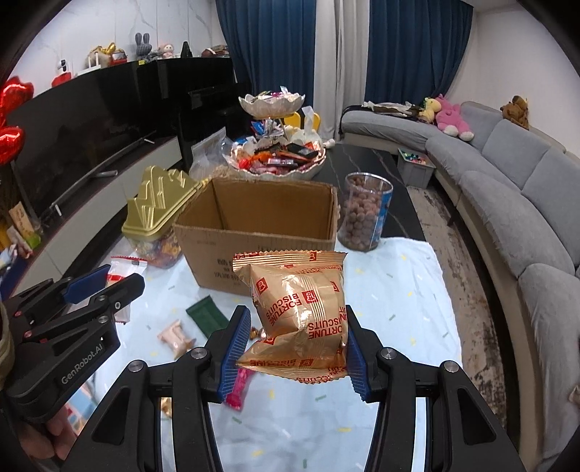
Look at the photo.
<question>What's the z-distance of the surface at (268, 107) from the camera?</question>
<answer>51.6 centimeters</answer>
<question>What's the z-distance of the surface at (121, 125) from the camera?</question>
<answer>114.3 centimeters</answer>
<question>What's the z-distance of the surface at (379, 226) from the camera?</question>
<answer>42.5 centimeters</answer>
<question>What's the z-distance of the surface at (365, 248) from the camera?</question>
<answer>45.6 centimeters</answer>
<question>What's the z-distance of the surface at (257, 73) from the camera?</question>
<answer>198.0 centimeters</answer>
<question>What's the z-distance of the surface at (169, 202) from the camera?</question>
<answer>40.9 centimeters</answer>
